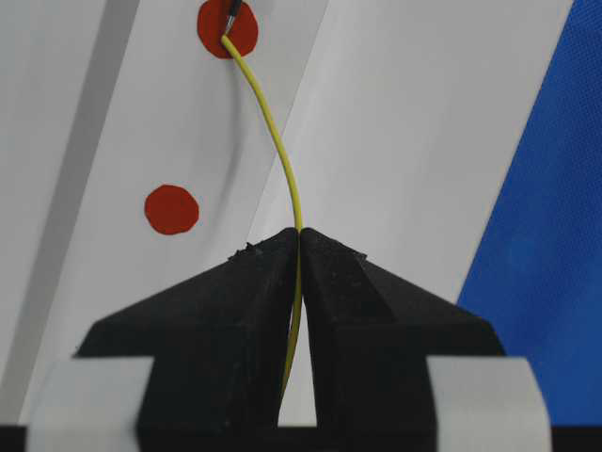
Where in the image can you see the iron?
(231, 10)

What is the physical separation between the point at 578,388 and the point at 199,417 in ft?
0.765

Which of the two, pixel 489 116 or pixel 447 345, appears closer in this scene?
pixel 447 345

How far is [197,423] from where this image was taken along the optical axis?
0.061m

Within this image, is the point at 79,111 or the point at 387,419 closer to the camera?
the point at 387,419

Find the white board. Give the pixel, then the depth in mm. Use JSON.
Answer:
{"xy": [403, 123], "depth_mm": 219}

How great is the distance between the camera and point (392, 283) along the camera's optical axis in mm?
104

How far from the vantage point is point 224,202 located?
19.1 centimetres

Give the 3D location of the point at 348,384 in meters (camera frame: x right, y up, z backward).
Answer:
(0.007, -0.018, -0.068)

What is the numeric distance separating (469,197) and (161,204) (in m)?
0.115

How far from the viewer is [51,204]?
20.7 centimetres

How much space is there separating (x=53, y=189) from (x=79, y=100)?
0.106 feet

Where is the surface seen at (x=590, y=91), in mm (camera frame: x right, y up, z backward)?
(114, 50, -227)

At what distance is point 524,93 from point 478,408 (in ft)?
0.608

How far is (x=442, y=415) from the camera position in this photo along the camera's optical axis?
0.207ft

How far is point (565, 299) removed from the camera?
0.242m

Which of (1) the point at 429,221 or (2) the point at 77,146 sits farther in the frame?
(1) the point at 429,221

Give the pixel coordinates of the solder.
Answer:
(283, 157)

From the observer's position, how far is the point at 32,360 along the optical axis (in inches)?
8.49

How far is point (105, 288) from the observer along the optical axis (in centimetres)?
19.4
